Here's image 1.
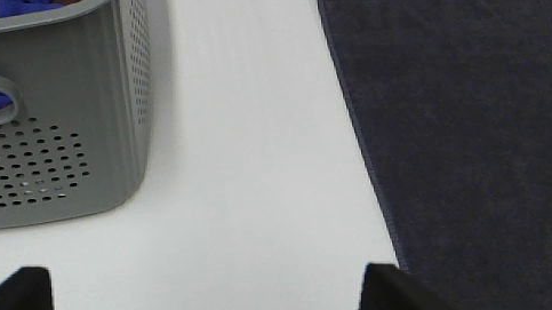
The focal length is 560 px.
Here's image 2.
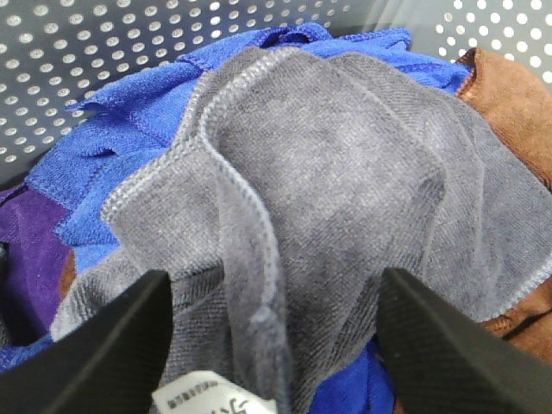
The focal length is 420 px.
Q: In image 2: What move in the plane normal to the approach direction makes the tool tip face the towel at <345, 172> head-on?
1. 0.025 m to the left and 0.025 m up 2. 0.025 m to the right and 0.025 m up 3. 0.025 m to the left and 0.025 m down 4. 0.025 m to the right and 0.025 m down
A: 2
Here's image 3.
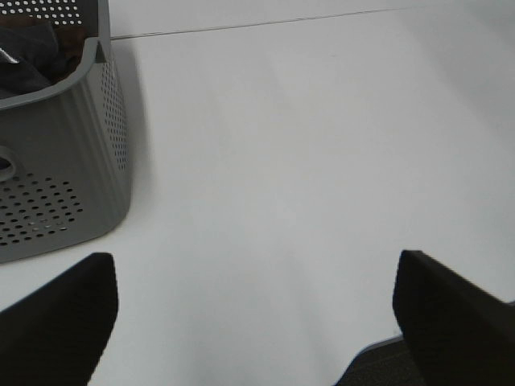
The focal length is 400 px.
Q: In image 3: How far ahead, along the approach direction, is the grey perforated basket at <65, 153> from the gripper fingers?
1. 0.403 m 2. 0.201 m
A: 2
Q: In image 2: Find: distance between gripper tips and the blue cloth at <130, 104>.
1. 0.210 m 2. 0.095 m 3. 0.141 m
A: 3
